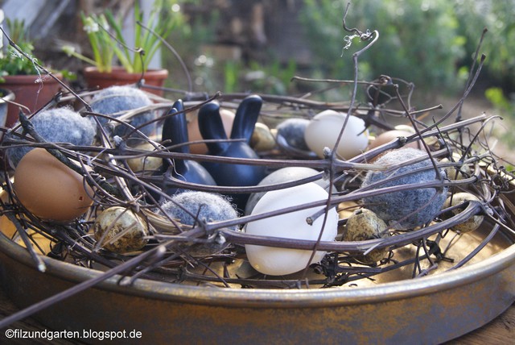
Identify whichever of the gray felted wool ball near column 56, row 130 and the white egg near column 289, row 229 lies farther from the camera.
the gray felted wool ball

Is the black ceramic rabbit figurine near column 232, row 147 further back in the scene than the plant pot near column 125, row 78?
no

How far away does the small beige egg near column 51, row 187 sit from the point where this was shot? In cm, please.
45.0 cm

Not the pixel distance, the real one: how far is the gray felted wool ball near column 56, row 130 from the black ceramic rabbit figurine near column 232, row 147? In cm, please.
11.9 cm

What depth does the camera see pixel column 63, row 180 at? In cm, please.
45.2 cm

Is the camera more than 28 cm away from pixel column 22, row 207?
yes

